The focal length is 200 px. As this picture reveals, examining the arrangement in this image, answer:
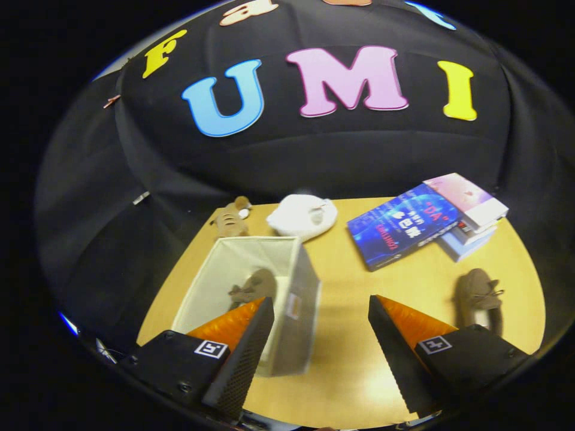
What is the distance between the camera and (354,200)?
69.6 cm

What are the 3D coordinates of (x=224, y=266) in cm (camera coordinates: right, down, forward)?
(-14.3, 12.7, 41.0)

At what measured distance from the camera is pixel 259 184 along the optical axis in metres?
0.83

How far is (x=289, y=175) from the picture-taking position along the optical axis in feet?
2.52

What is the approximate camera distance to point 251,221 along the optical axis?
77.3cm

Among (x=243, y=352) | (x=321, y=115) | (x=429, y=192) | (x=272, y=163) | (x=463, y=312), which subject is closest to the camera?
(x=243, y=352)

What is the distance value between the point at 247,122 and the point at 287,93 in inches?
7.58

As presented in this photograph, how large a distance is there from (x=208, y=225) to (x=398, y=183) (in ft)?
2.81

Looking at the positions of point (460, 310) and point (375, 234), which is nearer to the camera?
point (460, 310)

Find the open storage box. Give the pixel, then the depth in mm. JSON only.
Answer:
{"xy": [297, 299], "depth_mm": 287}

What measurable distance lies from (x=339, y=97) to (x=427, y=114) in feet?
1.06

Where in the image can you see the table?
(352,371)

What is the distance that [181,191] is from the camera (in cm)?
94.7

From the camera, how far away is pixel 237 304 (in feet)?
1.35

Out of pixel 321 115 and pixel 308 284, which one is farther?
pixel 321 115

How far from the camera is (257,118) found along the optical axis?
24.87 inches

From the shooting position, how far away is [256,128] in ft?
2.17

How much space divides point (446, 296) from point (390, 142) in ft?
1.93

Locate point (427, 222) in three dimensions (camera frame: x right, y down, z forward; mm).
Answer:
(325, 17, 376)
